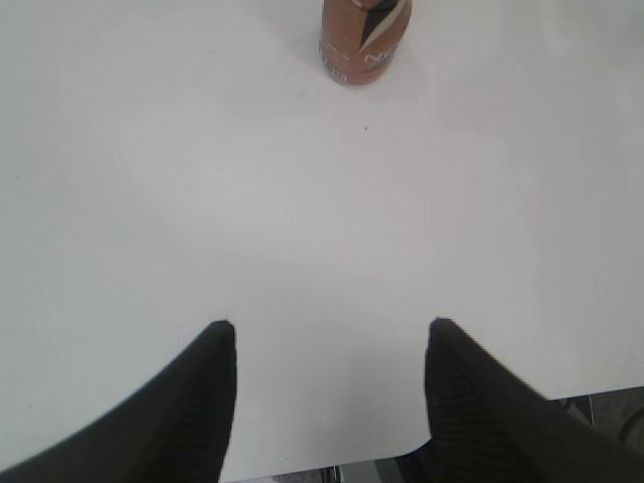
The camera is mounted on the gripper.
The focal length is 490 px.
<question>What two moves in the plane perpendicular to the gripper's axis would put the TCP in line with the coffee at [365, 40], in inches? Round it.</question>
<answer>right by 1, up by 3</answer>
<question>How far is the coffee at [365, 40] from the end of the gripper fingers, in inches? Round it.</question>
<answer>9</answer>
